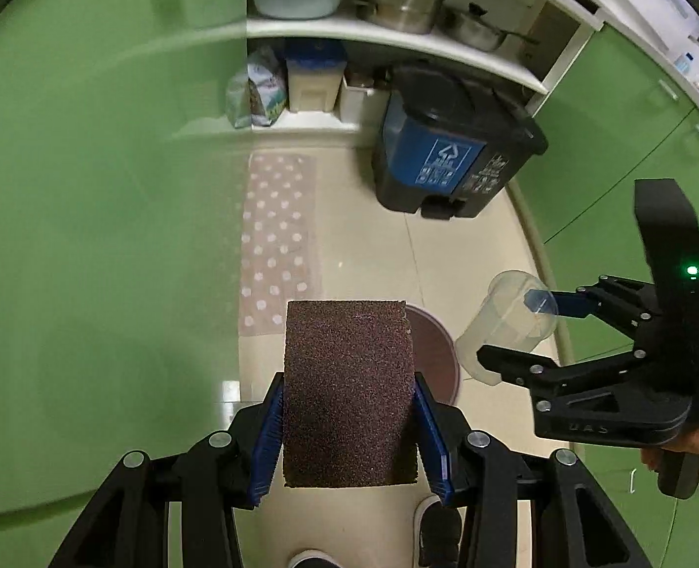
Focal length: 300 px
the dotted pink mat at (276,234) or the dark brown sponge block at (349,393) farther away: dotted pink mat
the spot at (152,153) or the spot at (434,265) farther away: spot at (434,265)
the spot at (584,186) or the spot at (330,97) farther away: spot at (330,97)
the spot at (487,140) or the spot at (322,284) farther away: spot at (322,284)
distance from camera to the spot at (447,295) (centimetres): 79
